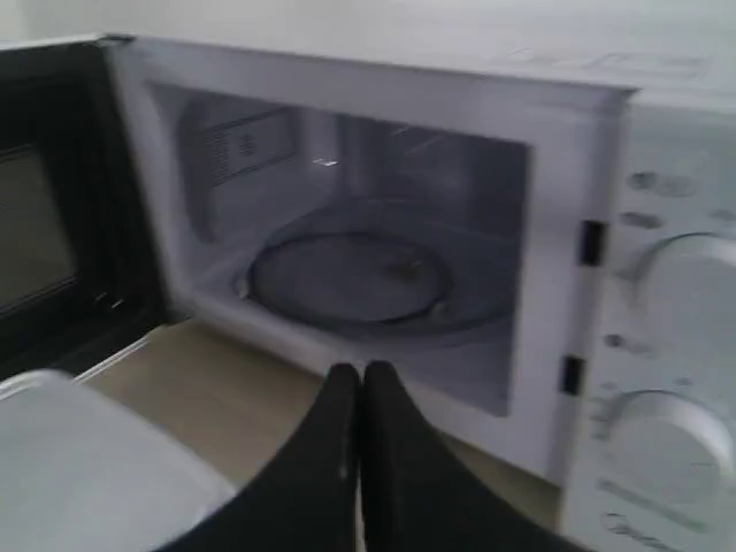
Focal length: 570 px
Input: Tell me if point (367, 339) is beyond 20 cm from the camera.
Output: yep
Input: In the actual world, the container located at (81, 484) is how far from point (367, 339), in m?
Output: approx 0.199 m
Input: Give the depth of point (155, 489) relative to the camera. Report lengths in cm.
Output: Estimated at 29.1 cm.
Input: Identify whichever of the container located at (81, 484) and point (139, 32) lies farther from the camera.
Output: Point (139, 32) is the farther one.
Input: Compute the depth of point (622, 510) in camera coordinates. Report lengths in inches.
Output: Point (622, 510) sits about 10.7 in away.
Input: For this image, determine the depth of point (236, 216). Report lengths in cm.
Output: Roughly 53.0 cm.
